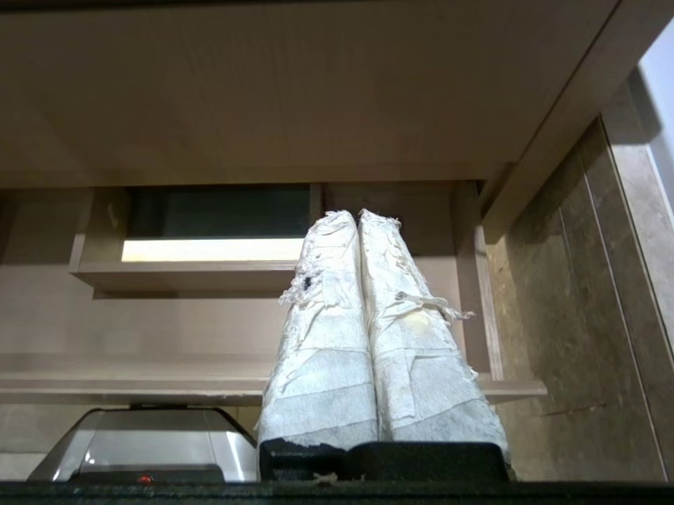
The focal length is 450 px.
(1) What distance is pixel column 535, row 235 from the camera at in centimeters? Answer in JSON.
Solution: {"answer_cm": 78.2}
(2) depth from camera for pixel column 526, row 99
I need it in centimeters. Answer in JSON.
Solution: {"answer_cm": 53.2}
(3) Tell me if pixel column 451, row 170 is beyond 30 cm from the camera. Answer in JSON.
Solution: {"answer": true}
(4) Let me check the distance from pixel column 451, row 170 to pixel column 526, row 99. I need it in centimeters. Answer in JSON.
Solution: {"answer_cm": 16.9}
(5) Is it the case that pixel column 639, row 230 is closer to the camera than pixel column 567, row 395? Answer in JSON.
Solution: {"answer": true}
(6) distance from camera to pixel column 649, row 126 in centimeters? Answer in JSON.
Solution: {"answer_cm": 57.3}
